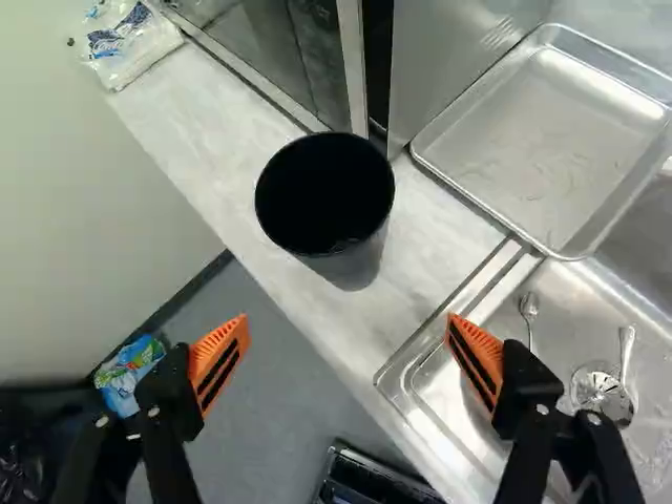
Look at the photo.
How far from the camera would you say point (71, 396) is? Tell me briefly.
The distance from the camera to point (71, 396) is 103.7 centimeters.
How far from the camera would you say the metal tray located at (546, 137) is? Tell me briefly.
The distance from the camera to the metal tray located at (546, 137) is 33.4 centimeters.
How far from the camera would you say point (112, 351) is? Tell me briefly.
The distance from the camera to point (112, 351) is 120.9 centimeters.
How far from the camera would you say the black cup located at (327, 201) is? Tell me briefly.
The distance from the camera to the black cup located at (327, 201) is 23.7 centimeters.
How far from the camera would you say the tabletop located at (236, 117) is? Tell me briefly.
The distance from the camera to the tabletop located at (236, 117) is 41.6 centimeters.
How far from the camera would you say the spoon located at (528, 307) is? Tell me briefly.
The distance from the camera to the spoon located at (528, 307) is 46.7 centimeters.
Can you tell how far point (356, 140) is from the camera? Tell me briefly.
From where the picture was taken, point (356, 140) is about 16.8 centimeters away.
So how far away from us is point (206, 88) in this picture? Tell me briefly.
In camera coordinates, point (206, 88) has a depth of 43.9 centimeters.
